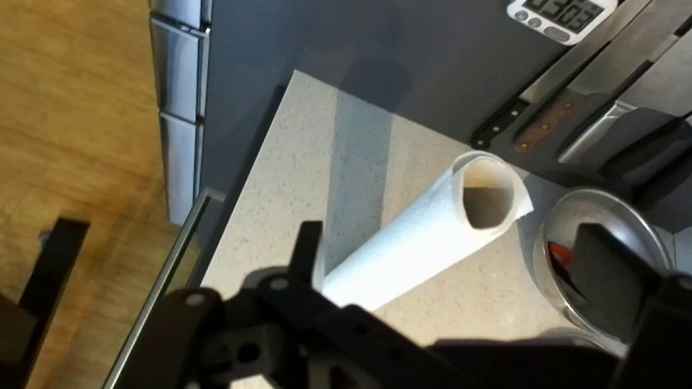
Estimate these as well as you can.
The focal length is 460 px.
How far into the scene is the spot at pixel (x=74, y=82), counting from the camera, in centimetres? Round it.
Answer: The depth is 145cm.
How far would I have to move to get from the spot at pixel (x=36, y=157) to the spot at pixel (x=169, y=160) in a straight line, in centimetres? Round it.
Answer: roughly 59cm
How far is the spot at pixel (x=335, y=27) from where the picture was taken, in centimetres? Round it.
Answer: The camera is 54cm from the spot at pixel (x=335, y=27).
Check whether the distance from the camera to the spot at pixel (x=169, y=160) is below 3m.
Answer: Yes
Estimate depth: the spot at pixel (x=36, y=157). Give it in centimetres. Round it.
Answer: I'd estimate 134cm.
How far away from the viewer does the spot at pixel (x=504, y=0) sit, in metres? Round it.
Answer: 0.45m from the camera.
